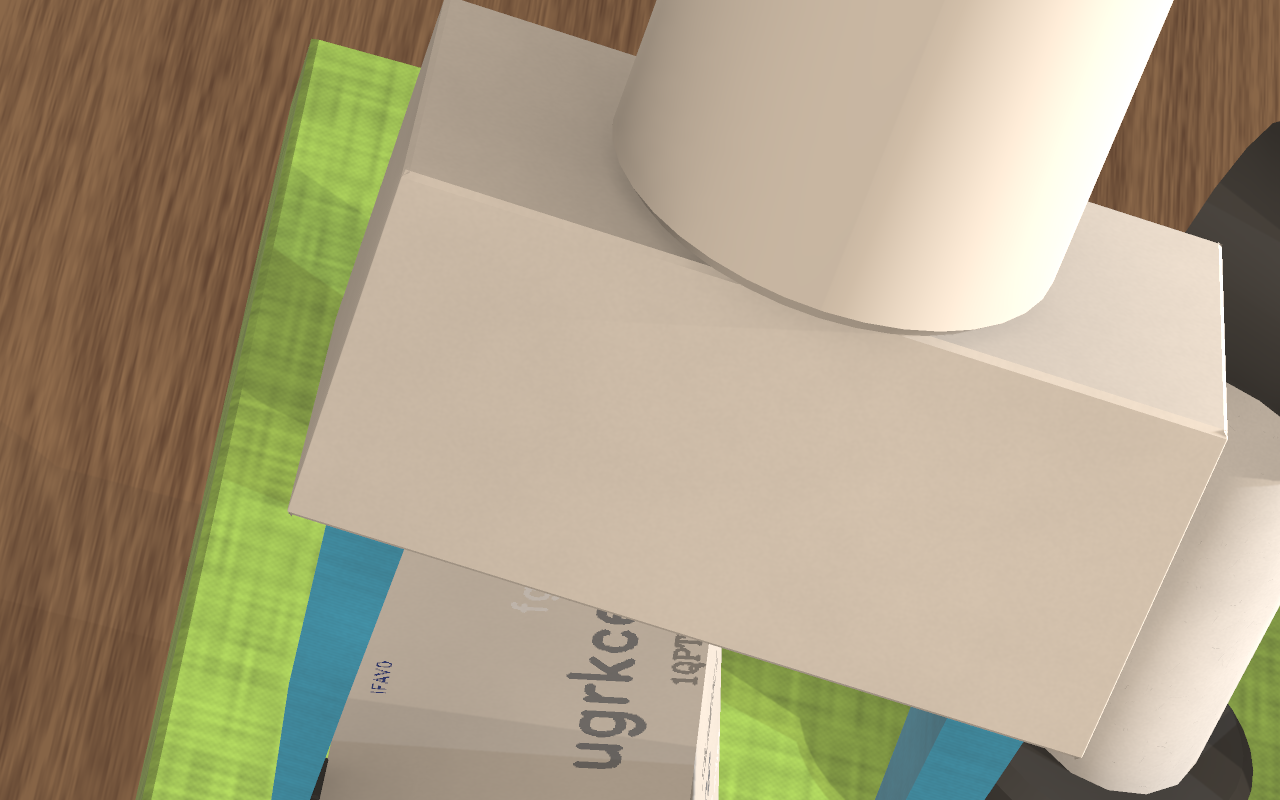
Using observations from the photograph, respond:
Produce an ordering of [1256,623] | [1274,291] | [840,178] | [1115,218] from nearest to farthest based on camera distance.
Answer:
[840,178]
[1115,218]
[1274,291]
[1256,623]

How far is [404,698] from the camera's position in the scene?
84.9cm

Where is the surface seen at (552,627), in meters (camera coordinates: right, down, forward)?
(-0.015, 0.038, 0.867)

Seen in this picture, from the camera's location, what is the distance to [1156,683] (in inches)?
47.60

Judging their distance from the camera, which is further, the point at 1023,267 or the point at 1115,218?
the point at 1115,218

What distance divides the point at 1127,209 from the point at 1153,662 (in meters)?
1.725

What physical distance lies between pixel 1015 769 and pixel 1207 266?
18.01 inches

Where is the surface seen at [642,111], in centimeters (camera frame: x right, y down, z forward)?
(0.0, -4.1, 74.4)

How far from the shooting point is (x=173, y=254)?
2.677 meters

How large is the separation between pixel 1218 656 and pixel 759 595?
0.451m

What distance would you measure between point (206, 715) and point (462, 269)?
1.616 ft

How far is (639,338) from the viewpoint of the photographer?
2.449 ft

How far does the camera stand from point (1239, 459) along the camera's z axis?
3.807ft

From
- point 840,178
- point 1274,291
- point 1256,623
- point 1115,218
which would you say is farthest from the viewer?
point 1256,623

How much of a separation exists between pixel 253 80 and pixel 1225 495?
65.65 inches

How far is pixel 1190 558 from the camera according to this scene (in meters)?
1.183

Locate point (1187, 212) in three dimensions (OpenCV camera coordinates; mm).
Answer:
(309, -106, 2928)

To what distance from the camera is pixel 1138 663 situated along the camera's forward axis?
3.961ft

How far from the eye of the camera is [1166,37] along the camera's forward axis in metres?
3.036

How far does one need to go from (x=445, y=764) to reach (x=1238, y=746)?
0.459 metres

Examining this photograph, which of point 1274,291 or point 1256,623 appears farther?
point 1256,623

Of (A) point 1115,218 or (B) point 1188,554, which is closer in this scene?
(A) point 1115,218

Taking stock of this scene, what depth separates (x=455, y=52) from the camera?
2.520ft
